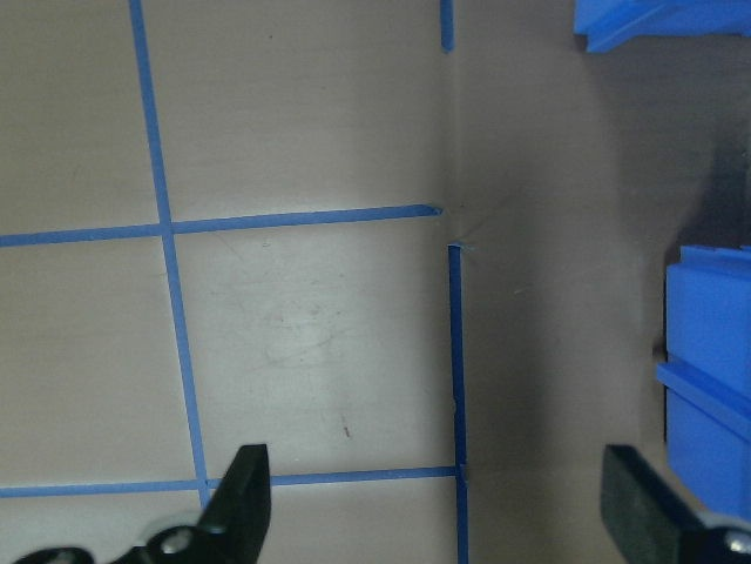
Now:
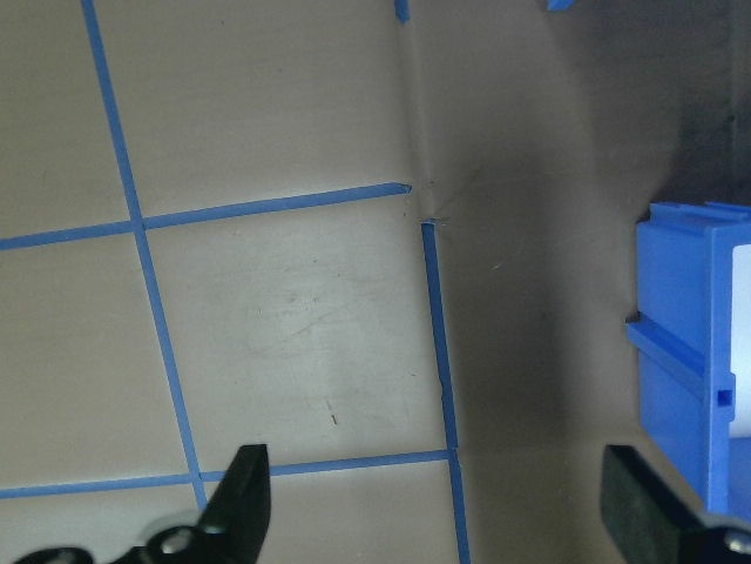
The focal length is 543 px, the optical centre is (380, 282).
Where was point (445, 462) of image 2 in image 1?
[452, 478]
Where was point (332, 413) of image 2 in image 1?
[345, 425]
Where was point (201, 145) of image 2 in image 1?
[237, 154]
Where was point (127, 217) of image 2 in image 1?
[156, 221]
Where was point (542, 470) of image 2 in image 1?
[547, 491]
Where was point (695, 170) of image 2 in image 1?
[711, 213]
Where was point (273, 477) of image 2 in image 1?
[280, 484]
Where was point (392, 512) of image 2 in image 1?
[397, 526]
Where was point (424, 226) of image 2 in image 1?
[450, 248]
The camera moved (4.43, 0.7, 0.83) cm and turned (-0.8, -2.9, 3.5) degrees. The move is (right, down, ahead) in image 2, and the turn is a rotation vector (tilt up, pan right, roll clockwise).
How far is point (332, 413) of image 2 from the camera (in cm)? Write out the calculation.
Same point in image 1: (345, 425)
Lens distortion: small
Without the rotation = (345, 425) rotated by (0.8, 2.9, -3.5) degrees = (381, 418)
Disparity in x = 381 − 332 = 49 px
Pixels from centre = 381 − 380 = 1 px
Depth = (focal length × move right − pixels from centre × move ahead) / disparity = (543 × 4.43 − 1 × 0.83) / 49 = (2405.49 − 0.83) / 49 = 2404.66 / 49 = 49.1 cm
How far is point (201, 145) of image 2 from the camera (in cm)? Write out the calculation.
Same point in image 1: (237, 154)
Lens distortion: small
Without the rotation = (237, 154) rotated by (0.8, 2.9, -3.5) degrees = (258, 156)
Disparity in x = 258 − 201 = 57 px
Pixels from centre = 258 − 380 = -122 px
Depth = (focal length × move right − pixels from centre × move ahead) / disparity = (543 × 4.43 − (-122) × 0.83) / 57 = (2405.49 − (-101.26)) / 57 = 2506.75 / 57 = 44.0 cm
